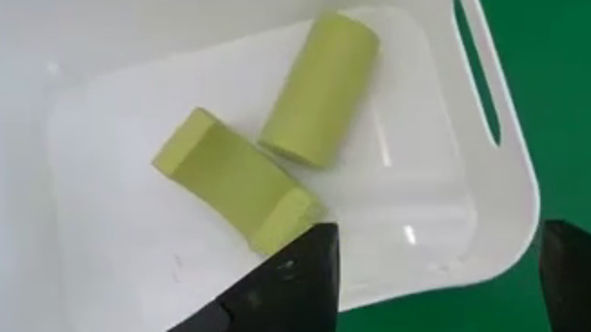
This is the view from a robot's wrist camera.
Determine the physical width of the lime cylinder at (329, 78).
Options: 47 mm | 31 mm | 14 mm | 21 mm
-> 31 mm
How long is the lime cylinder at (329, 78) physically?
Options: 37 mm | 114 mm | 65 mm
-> 65 mm
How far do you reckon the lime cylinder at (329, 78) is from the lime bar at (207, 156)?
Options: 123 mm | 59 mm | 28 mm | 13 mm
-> 59 mm
